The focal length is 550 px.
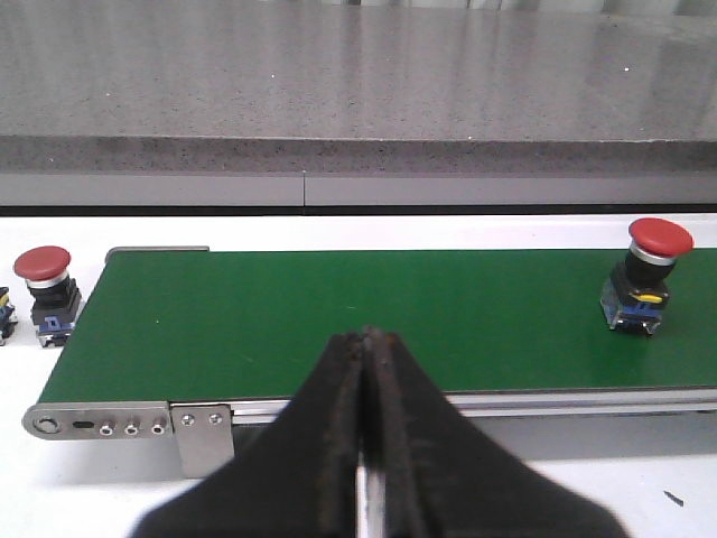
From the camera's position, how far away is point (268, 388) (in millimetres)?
330

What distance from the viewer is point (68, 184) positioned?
0.579m

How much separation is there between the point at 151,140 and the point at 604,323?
44.1 centimetres

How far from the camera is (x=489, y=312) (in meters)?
0.398

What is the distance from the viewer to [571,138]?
0.587 meters

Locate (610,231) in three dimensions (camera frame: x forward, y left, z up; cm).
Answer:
(60.8, -27.6, 1.4)

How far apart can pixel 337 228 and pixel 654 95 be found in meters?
0.456

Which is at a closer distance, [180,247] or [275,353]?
[275,353]

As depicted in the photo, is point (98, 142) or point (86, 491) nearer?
point (86, 491)

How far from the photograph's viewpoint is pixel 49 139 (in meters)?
0.540

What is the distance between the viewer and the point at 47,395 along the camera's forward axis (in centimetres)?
31.6

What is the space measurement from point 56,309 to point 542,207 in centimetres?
50.4

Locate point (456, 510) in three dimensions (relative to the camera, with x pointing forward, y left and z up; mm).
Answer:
(56, -10, -27)

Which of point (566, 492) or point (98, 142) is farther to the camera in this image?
point (98, 142)

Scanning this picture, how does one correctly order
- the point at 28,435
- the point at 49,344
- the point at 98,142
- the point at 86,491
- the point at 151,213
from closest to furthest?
the point at 86,491 < the point at 28,435 < the point at 49,344 < the point at 98,142 < the point at 151,213

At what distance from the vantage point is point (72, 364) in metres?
0.336

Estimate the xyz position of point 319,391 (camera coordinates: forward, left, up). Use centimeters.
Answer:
(8.9, 0.6, -2.4)

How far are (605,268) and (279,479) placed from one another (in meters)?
0.439

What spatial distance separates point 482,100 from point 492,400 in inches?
17.24

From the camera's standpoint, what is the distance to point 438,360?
356mm

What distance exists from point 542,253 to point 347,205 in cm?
23.9

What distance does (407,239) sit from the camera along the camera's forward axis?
58.4 centimetres

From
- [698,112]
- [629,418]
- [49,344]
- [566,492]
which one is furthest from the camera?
[698,112]
